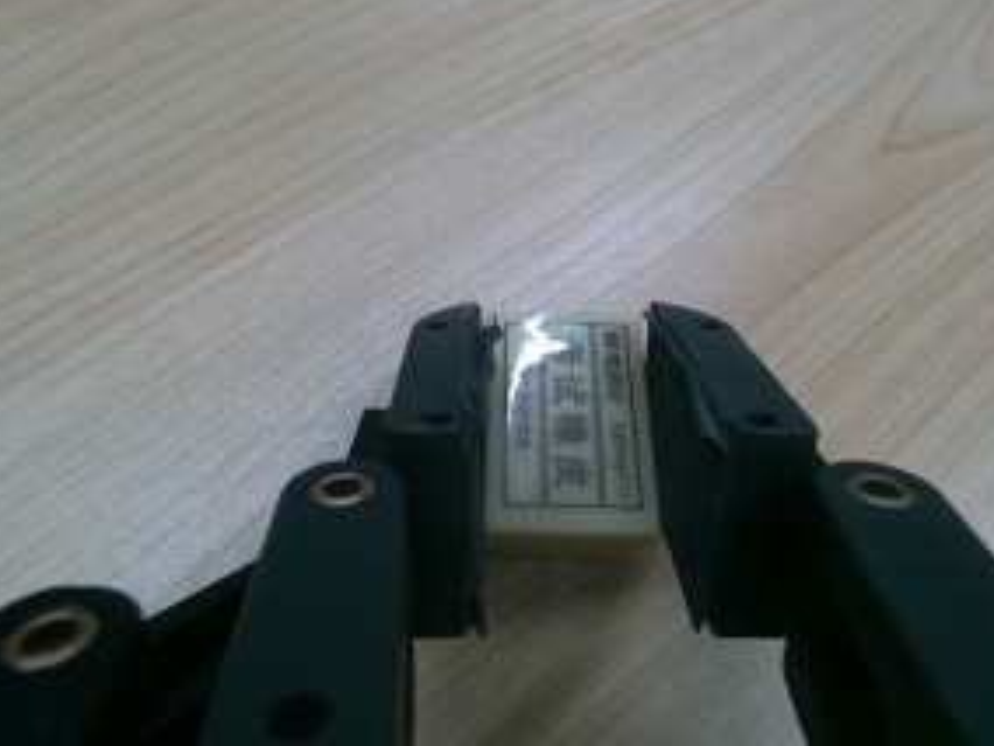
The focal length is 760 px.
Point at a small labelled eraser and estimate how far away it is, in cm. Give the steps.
Pixel: (568, 460)
Endpoints: (572, 316), (572, 551)
Apparent span = 551 - 316 = 235 px
True span ≈ 3.0 cm
Depth = focal length · true span / apparent span = 760 · 3.0 / 235 = 9.7 cm
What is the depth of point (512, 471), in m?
0.09
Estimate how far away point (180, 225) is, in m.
0.13
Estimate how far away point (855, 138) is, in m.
0.15
